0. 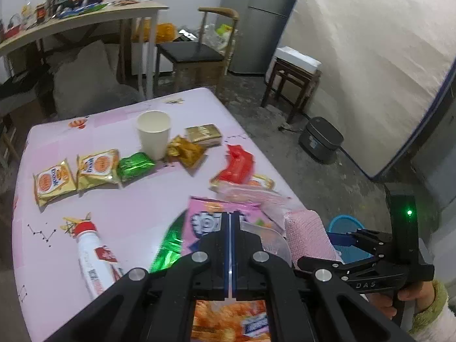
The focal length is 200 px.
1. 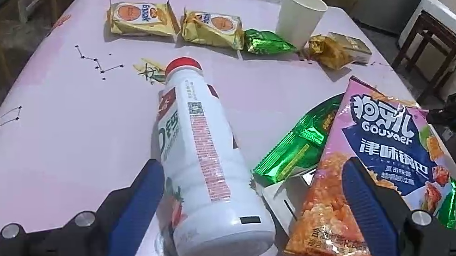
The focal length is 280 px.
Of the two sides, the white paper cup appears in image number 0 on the left.
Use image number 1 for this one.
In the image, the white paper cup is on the right.
